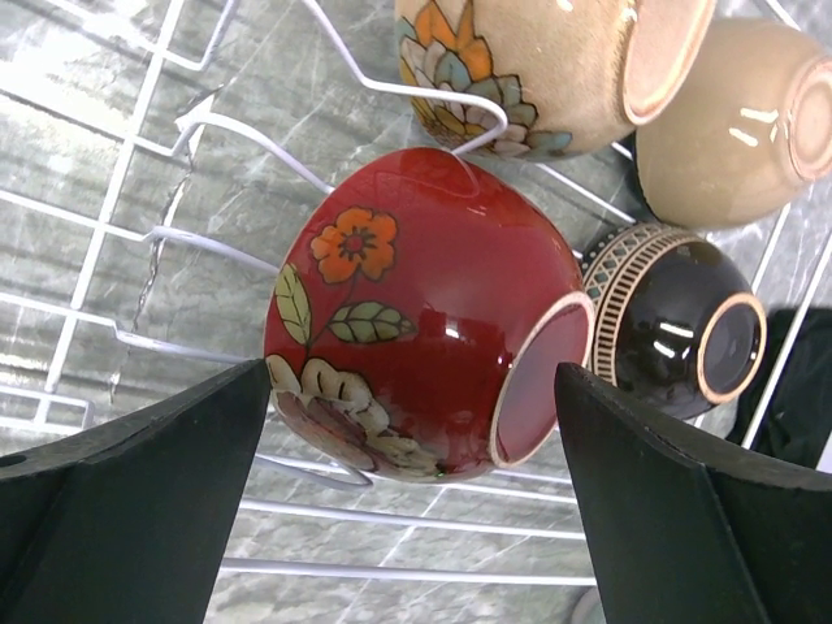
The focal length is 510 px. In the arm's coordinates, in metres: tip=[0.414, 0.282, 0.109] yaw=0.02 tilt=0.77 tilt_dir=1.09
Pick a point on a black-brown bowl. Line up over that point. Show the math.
Black-brown bowl: at (676, 325)
Going straight down, the gripper lands at: (407, 372)
Error right in the picture ≈ 0.140 m
Error up in the picture ≈ -0.007 m (measured parallel to the ground, though from here the point appears above the landing spot)
Picture right, in the arm's axes = (cos(yaw), sin(yaw)) = (cos(0.02), sin(0.02)) = (1.000, 0.020)
Picture up, in the arm's axes = (-sin(yaw), cos(yaw)) = (-0.020, 1.000)
Move = error right * picture right + error up * picture up = 0.140 * (1.000, 0.020) + (-0.007) * (-0.020, 1.000) = (0.140, -0.004) m
New position = tip + move = (0.414, 0.282) + (0.140, -0.004) = (0.554, 0.278) m
Distance to move = sqrt(0.140^2 + (-0.004)^2) = 0.140 m
Lined up before moving (within 0.02 m)? 0.140 >= 0.02, so no
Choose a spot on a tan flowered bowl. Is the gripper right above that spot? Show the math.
Tan flowered bowl: at (520, 65)
Going straight down, the gripper lands at: (407, 372)
Error right in the picture ≈ 0.034 m
Error up in the picture ≈ 0.085 m
Picture right, in the arm's axes = (cos(yaw), sin(yaw)) = (cos(0.02), sin(0.02)) = (1.000, 0.020)
Picture up, in the arm's axes = (-sin(yaw), cos(yaw)) = (-0.020, 1.000)
Move = error right * picture right + error up * picture up = 0.034 * (1.000, 0.020) + 0.085 * (-0.020, 1.000) = (0.032, 0.086) m
New position = tip + move = (0.414, 0.282) + (0.032, 0.086) = (0.446, 0.368) m
Distance to move = sqrt(0.032^2 + 0.086^2) = 0.092 m
Lined up (within 0.02 m)? 0.092 >= 0.02, so no
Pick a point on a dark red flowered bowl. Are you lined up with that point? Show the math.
Dark red flowered bowl: at (416, 312)
Going straight down, the gripper lands at: (407, 372)
Error right in the picture ≈ -0.004 m
Error up in the picture ≈ 0.021 m
Picture right, in the arm's axes = (cos(yaw), sin(yaw)) = (cos(0.02), sin(0.02)) = (1.000, 0.020)
Picture up, in the arm's axes = (-sin(yaw), cos(yaw)) = (-0.020, 1.000)
Move = error right * picture right + error up * picture up = -0.004 * (1.000, 0.020) + 0.021 * (-0.020, 1.000) = (-0.004, 0.021) m
New position = tip + move = (0.414, 0.282) + (-0.004, 0.021) = (0.410, 0.303) m
Distance to move = sqrt((-0.004)^2 + 0.021^2) = 0.021 m
Lined up (within 0.02 m)? 0.021 >= 0.02, so no
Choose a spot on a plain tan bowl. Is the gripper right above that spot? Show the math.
Plain tan bowl: at (728, 124)
Going straight down, the gripper lands at: (407, 372)
Error right in the picture ≈ 0.173 m
Error up in the picture ≈ 0.083 m
Picture right, in the arm's axes = (cos(yaw), sin(yaw)) = (cos(0.02), sin(0.02)) = (1.000, 0.020)
Picture up, in the arm's axes = (-sin(yaw), cos(yaw)) = (-0.020, 1.000)
Move = error right * picture right + error up * picture up = 0.173 * (1.000, 0.020) + 0.083 * (-0.020, 1.000) = (0.171, 0.086) m
New position = tip + move = (0.414, 0.282) + (0.171, 0.086) = (0.585, 0.368) m
Distance to move = sqrt(0.171^2 + 0.086^2) = 0.191 m
Lined up (within 0.02 m)? 0.191 >= 0.02, so no
